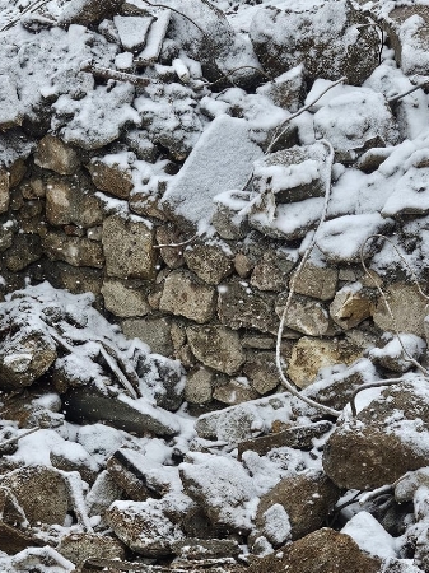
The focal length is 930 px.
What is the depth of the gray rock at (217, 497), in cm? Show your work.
Endpoints: (189, 455), (252, 527)
Physical span ≈ 29.8 cm
Span in pixels = √((252 - 189)² + (527 - 455)²) = 96 px
Distance = focal length · physical span / span in pixels = 930 · 29.8 / 96 = 288.7 cm
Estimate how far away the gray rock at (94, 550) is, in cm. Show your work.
Endpoints: (60, 553), (119, 541)
Physical span ≈ 18.3 cm
Span in pixels = √((119 - 60)² + (553 - 541)²) = 60 px
Distance = focal length · physical span / span in pixels = 930 · 18.3 / 60 = 283.6 cm
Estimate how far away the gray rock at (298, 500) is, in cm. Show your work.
Endpoints: (257, 505), (335, 504)
Physical span ≈ 23.4 cm
Span in pixels = √((335 - 257)² + (505 - 504)²) = 78 px
Distance = focal length · physical span / span in pixels = 930 · 23.4 / 78 = 279.0 cm
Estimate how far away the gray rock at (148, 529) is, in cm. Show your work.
Endpoints: (110, 530), (180, 530)
Physical span ≈ 21.6 cm
Span in pixels = 180 - 110 = 70 px
Distance = focal length · physical span / span in pixels = 930 · 21.6 / 70 = 287.0 cm
